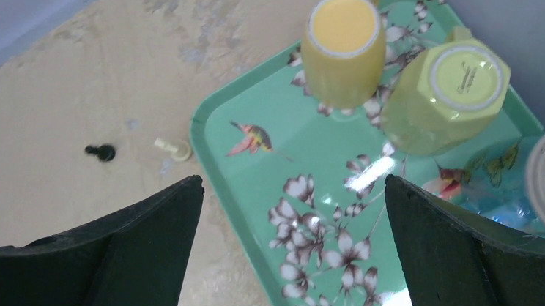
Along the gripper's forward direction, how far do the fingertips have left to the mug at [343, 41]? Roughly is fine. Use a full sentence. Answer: Only counting the approach direction, the mug at [343, 41] is forward of the fingertip plane by 14 centimeters.
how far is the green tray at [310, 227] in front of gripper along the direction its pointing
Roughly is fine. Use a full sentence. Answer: Counting only the direction the gripper points, the green tray at [310, 227] is ahead of the jaw tips by 8 centimeters.
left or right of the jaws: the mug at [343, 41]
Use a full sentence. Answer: To grasp the mug at [343, 41], the jaws have to slide right.
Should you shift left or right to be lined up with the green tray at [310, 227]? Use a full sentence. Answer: Relative to my fingers, the green tray at [310, 227] is on my right.
